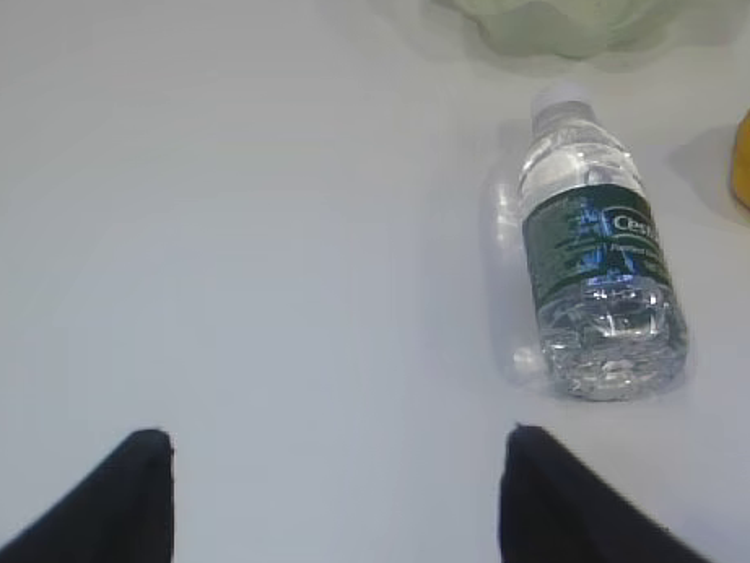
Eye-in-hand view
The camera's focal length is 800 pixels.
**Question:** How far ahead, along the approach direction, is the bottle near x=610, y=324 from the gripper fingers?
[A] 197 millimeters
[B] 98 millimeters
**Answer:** [A] 197 millimeters

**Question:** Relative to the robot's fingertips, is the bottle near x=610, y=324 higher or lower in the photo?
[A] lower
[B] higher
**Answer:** [B] higher

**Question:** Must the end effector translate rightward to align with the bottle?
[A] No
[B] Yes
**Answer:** [B] Yes

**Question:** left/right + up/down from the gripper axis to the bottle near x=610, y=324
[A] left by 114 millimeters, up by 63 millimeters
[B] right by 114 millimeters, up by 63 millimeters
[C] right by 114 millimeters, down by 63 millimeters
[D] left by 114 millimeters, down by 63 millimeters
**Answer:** [C] right by 114 millimeters, down by 63 millimeters

